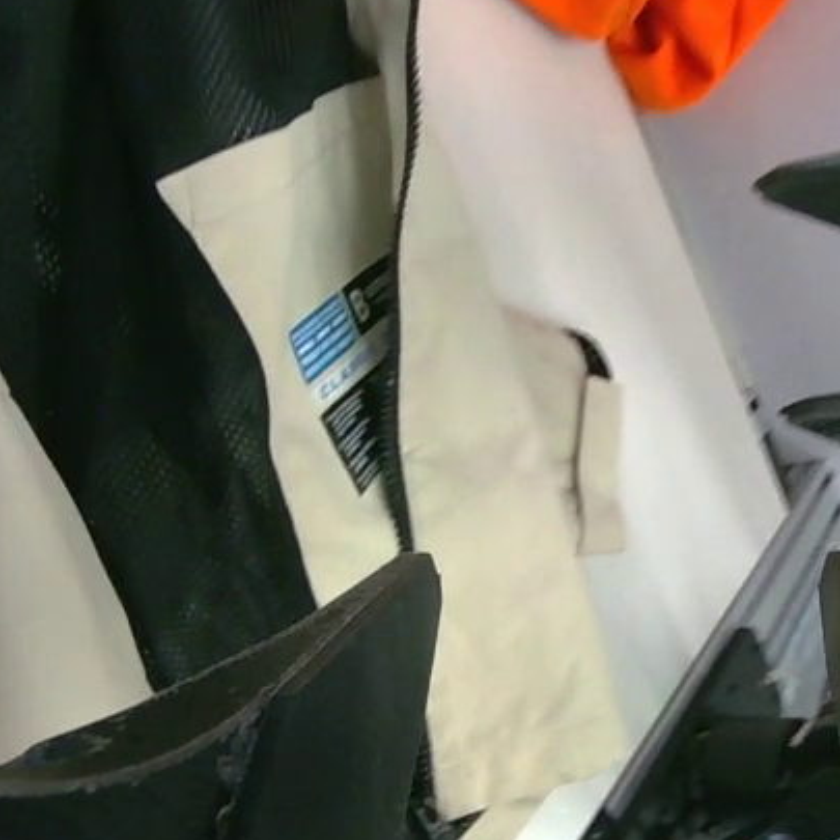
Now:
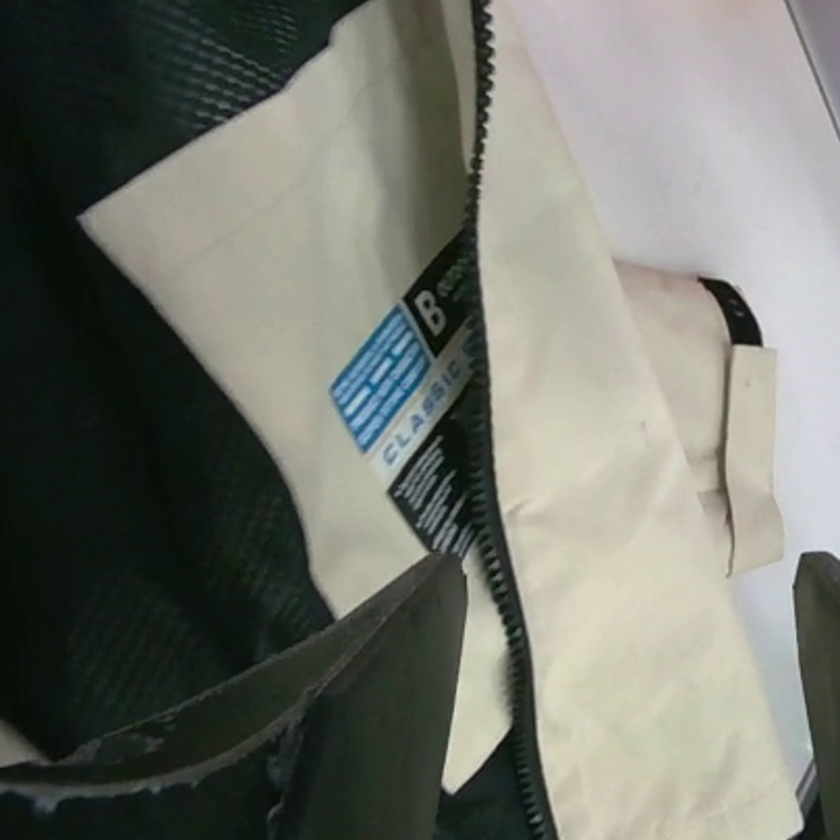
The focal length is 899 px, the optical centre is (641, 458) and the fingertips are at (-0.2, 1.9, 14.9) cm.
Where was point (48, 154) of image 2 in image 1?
[139, 143]
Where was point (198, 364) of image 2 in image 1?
[215, 279]
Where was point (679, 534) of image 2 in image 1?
[535, 493]
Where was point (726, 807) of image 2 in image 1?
[566, 724]
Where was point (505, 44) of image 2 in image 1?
[426, 129]
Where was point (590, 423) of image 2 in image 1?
[472, 399]
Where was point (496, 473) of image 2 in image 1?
[399, 421]
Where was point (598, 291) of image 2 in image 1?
[483, 307]
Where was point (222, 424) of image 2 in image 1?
[225, 321]
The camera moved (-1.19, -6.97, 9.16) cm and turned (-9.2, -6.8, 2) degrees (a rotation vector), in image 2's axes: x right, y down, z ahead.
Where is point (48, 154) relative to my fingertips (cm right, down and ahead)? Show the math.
Match in image 1: (139, 143)
Lens distortion: small
Without the rotation = (139, 143) rotated by (9.2, 6.8, -2) degrees = (229, 11)
Shift in x = 229 - 48 = 181 px
Pixels from centre = 229 - 641 = -412 px
Depth = (focal length · move right - pixels from centre · move ahead) / shift = (899 · (-1.19) - (-412) · 9.16) / 181 = (-1069.81 - (-3773.92)) / 181 = 2704.11 / 181 = 14.9 cm
Right of the camera ≈ -10.0 cm
Down from the camera ≈ -5.1 cm
Offset = (right, down, depth) - fingertips = (-10.0, -5.1, 14.9) - (-0.2, 1.9, 14.9) = (-9.8, -7.0, 0.0) cm
Between the fingers? no
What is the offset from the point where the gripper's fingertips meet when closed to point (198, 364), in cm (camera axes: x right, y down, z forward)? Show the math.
Match in image 1: (215, 279)
Lens distortion: small
Without the rotation = (215, 279) rotated by (9.2, 6.8, -2) degrees = (316, 149)
Shift in y = 149 - 364 = -215 px
Pixels from centre = 149 - 458 = -309 px
Depth = (focal length · move down - pixels from centre · move ahead) / shift = (899 · (-6.97) - (-309) · 9.16) / (-215) = (-6266.03 - (-2830.44)) / (-215) = -3435.59 / (-215) = 16.0 cm
Right of the camera = (x - centre x) · depth / focal length = (198 - 641) · 16.0 / 899 = -7.9 cm
Down from the camera = (y - centre y) · depth / focal length = (364 - 458) · 16.0 / 899 = -1.7 cm
Offset = (right, down, depth) - fingertips = (-7.9, -1.7, 16.0) - (-0.2, 1.9, 14.9) = (-7.7, -3.6, 1.1) cm
Between the fingers? no
